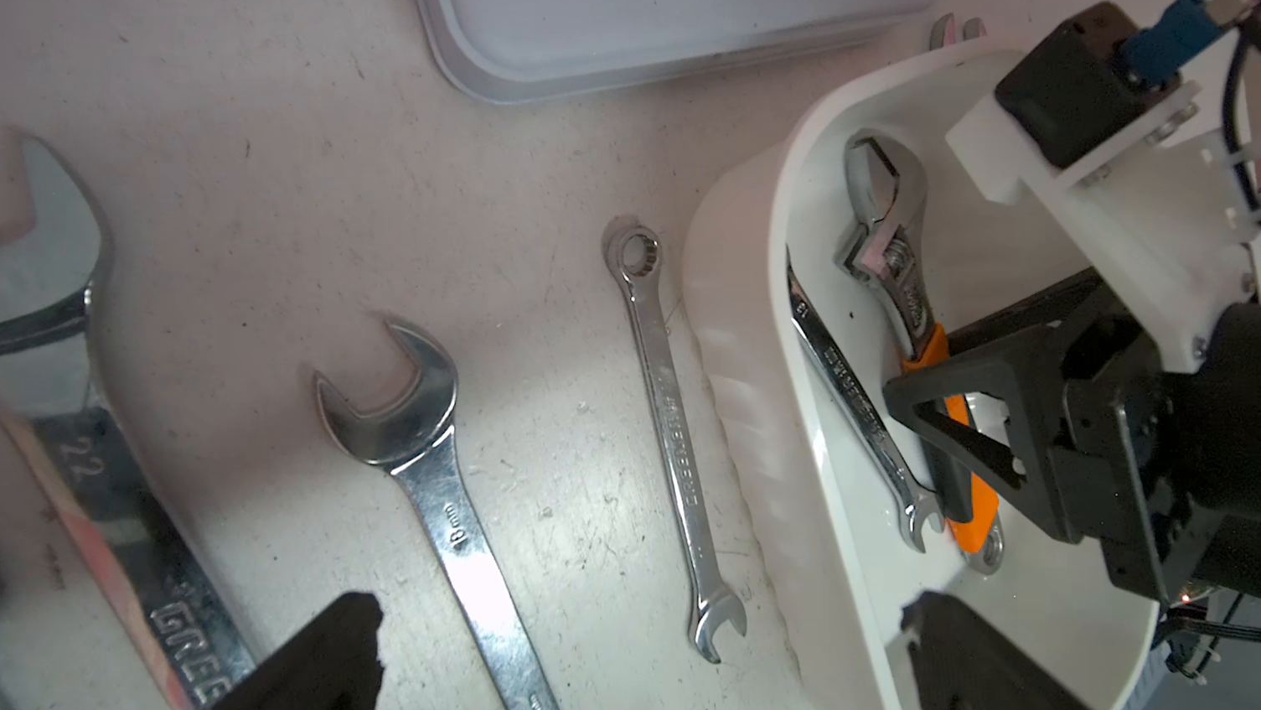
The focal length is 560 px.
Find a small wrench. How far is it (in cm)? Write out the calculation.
Pixel: (718, 605)
Endpoints: (628, 225), (717, 627)
Size in the image = sqrt((717 - 628)^2 + (627 - 225)^2) = 412 px
True size: about 13.9 cm
Depth = focal length * true size / size in the image = 560 * 13.9 / 412 = 18.9 cm
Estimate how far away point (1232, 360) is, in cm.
15.2
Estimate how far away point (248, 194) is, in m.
0.142
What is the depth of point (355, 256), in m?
0.153
